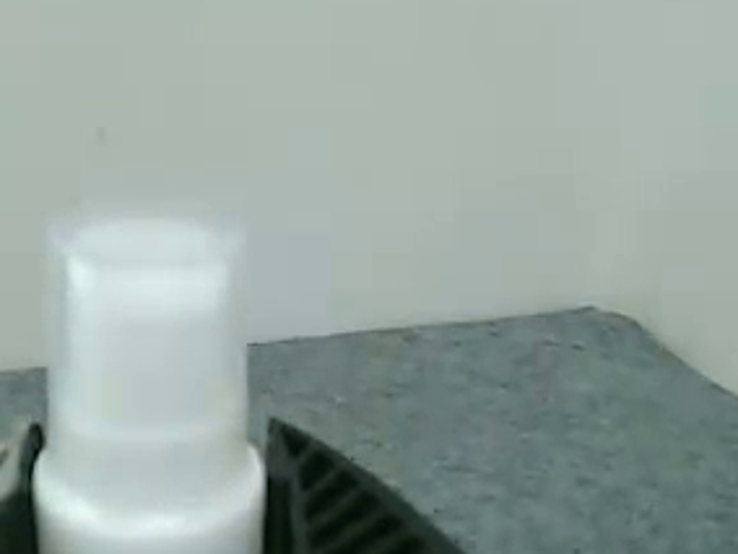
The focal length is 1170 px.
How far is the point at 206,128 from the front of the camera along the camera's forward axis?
2.038ft

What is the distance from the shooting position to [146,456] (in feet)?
0.381

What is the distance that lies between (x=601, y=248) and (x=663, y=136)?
90mm

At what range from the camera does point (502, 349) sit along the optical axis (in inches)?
31.29

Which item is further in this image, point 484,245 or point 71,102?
point 484,245

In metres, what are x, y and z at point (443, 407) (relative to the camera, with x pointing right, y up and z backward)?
(0.042, -0.075, -0.691)

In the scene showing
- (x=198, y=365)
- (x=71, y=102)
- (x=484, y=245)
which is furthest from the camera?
(x=484, y=245)

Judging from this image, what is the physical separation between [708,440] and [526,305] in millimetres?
171

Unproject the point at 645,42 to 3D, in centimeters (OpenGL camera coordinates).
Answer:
(18.3, 15.7, -81.7)

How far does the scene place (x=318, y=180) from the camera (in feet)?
2.254

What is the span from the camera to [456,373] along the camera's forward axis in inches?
29.18

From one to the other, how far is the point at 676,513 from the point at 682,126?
31.5 cm

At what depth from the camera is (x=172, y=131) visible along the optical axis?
60.8cm

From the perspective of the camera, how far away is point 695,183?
849mm

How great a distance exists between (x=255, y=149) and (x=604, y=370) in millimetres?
297

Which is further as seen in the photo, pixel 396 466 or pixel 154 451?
pixel 396 466

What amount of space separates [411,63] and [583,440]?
23.9 centimetres

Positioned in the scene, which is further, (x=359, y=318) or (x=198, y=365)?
(x=359, y=318)

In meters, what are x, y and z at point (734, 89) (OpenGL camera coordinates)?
(0.240, 0.125, -0.822)

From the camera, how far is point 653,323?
0.883 m

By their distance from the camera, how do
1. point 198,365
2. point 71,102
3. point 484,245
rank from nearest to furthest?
point 198,365, point 71,102, point 484,245

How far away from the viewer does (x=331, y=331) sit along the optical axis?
74.9 centimetres

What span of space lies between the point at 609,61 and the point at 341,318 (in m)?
0.248
